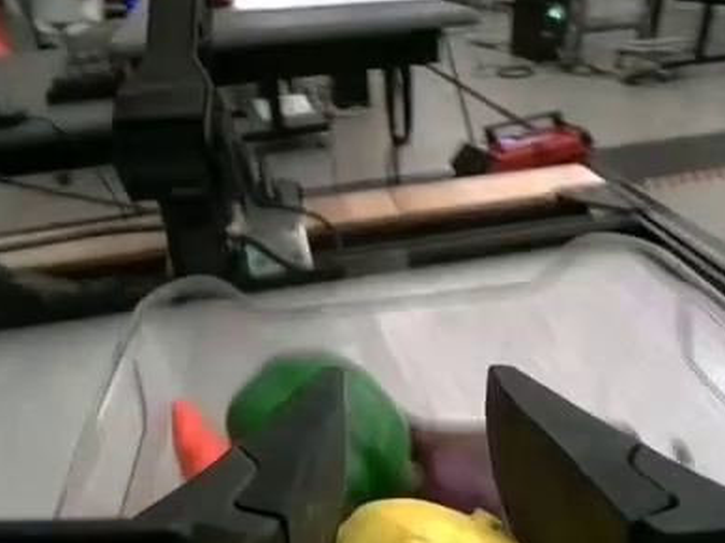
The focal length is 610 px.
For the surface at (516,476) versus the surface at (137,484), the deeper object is the surface at (137,484).
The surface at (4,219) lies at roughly 625 mm from the camera.
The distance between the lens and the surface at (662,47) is 4267 mm.
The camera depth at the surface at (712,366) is 381 mm.
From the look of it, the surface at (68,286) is 457 mm from the camera.
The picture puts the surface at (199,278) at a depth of 463 mm.
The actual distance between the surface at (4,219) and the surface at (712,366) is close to 649 mm.
